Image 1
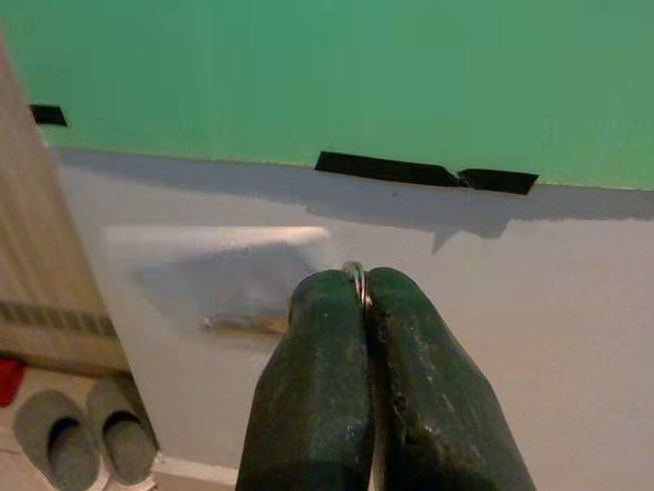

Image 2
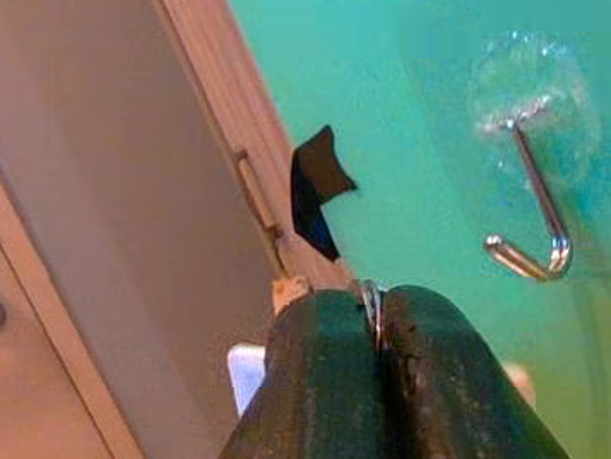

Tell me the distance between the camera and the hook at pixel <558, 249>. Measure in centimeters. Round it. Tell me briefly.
Roughly 12 centimeters from the viewpoint.
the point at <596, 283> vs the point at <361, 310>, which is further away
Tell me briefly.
That would be the point at <596, 283>.
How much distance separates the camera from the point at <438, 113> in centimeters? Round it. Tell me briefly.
I'd estimate 13 centimeters.
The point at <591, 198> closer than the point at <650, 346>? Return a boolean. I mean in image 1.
true
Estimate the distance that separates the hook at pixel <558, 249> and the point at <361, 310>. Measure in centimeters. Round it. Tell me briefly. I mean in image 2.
About 5 centimeters apart.
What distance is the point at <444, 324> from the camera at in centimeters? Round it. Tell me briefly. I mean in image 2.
8 centimeters, roughly.
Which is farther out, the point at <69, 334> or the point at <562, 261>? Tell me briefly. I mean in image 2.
Farther: the point at <69, 334>
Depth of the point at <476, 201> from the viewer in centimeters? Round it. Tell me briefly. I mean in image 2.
Roughly 14 centimeters.
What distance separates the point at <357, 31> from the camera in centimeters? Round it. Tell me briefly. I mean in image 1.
29 centimeters from the camera.
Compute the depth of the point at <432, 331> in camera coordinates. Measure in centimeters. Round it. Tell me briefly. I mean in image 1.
Depth: 7 centimeters.
